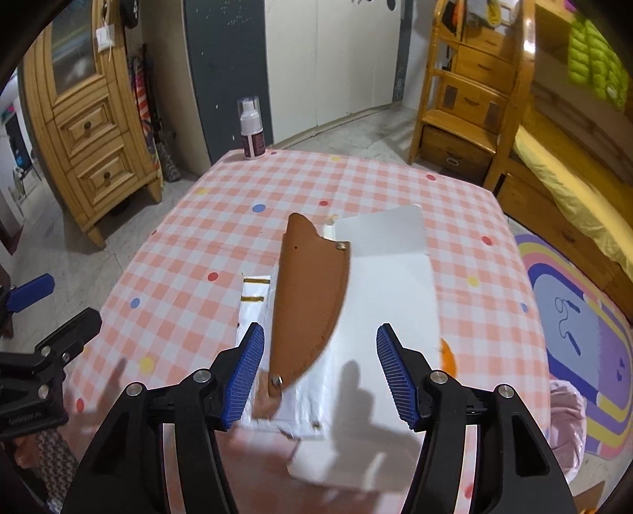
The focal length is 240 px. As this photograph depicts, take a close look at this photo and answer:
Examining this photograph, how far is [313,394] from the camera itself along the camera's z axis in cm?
12.7

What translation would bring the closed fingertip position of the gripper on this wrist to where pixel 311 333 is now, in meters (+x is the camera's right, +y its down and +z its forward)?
(-0.006, 0.004, 0.019)

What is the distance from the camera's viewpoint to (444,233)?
23.4cm

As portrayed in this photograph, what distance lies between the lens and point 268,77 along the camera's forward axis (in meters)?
0.865

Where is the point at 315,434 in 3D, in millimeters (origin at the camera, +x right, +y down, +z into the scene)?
(-2, 93, 114)

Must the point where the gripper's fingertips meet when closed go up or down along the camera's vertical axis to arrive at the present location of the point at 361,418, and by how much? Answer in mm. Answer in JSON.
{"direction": "down", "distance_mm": 52}

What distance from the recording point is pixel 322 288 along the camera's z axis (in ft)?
0.541

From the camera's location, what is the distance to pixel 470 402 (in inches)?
2.47

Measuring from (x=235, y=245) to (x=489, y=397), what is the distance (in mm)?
222

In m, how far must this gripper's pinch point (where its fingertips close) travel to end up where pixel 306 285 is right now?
0.046

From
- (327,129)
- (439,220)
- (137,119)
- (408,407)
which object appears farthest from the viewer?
(327,129)

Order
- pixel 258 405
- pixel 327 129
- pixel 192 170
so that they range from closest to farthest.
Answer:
pixel 258 405
pixel 192 170
pixel 327 129

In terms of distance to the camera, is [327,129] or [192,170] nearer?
[192,170]

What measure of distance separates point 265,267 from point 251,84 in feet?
3.436

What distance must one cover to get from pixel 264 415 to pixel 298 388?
0.090 ft

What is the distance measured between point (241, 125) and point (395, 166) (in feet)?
0.760

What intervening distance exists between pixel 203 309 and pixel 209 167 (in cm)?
102.2

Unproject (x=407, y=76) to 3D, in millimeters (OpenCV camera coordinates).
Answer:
(896, -1957, 1795)

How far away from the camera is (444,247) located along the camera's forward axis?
221 millimetres

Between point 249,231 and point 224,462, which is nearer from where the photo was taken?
point 224,462

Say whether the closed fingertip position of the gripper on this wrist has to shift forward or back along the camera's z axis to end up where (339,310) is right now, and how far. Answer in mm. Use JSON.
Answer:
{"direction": "forward", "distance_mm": 26}

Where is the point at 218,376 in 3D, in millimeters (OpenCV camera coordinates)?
(-36, 38, 75)

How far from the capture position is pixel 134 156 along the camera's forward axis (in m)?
0.722

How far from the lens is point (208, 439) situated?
0.047 metres

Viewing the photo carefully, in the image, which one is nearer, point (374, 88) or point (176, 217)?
point (176, 217)

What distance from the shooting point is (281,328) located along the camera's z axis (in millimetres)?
153

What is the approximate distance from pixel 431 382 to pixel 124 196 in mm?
1187
